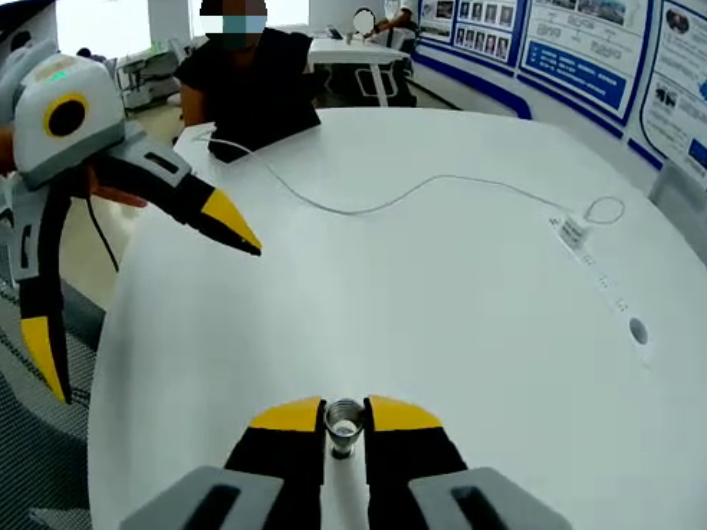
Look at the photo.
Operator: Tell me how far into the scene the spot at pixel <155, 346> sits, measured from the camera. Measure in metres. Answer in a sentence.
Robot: The distance from the camera to the spot at pixel <155, 346> is 0.223 m.
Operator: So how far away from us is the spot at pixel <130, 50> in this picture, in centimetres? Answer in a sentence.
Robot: The distance between the lens and the spot at pixel <130, 50> is 259.3 cm.
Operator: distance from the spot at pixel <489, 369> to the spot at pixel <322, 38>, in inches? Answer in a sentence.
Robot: The distance of the spot at pixel <489, 369> from the spot at pixel <322, 38> is about 136.4 in.
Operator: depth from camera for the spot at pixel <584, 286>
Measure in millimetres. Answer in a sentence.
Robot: Seen from the camera, the spot at pixel <584, 286> lies at a depth of 302 mm.
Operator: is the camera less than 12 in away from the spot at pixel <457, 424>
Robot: yes
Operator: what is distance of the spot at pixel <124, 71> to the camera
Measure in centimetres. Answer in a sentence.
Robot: The spot at pixel <124, 71> lies at roughly 252.3 cm from the camera.
